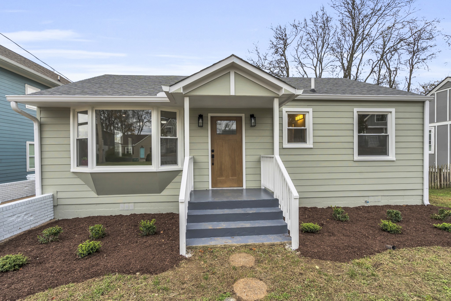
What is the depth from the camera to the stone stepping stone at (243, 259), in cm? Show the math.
Edges: (229, 259), (254, 260)
Real size across the line of sight: about 37.2 cm
Size in pixels = sqrt((254 - 229)^2 + (260 - 259)^2) = 25 px
Focal length: about 210 px
Distance from the camera = focal length * real size / size in pixels = 210 * 37.2 / 25 = 312.5 cm
